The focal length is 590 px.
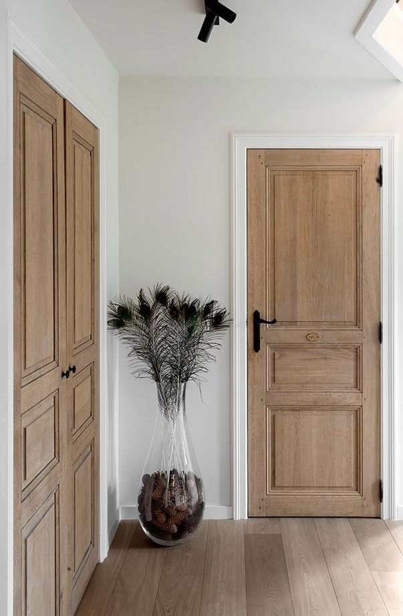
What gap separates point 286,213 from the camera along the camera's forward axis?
3.38m

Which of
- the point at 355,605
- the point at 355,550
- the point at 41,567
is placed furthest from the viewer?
the point at 355,550

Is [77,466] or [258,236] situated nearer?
[77,466]

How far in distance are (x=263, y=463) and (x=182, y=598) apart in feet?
3.35

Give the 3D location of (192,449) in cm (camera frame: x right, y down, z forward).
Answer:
(-5, 76, 316)

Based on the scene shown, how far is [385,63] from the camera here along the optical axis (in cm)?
304

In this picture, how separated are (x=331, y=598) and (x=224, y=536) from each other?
76 cm

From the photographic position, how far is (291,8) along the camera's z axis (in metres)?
2.44

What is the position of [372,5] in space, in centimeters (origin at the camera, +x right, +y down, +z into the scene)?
(70, -124, 241)

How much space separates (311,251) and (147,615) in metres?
2.04

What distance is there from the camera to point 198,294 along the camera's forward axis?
338 centimetres

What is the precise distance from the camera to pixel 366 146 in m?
3.35

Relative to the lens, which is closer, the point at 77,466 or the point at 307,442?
the point at 77,466

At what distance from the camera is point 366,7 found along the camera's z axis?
8.02 ft

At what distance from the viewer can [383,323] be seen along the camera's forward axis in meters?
3.38

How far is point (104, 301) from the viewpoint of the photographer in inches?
118

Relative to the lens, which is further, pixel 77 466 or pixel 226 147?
pixel 226 147

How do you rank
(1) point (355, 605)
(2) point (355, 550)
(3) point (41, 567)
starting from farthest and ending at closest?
(2) point (355, 550)
(1) point (355, 605)
(3) point (41, 567)

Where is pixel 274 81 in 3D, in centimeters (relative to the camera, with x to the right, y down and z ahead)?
(41, -129, 334)

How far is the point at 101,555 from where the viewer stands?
9.62ft

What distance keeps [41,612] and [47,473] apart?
46 cm

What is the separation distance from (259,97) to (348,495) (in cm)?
235

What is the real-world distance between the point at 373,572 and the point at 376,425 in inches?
33.7
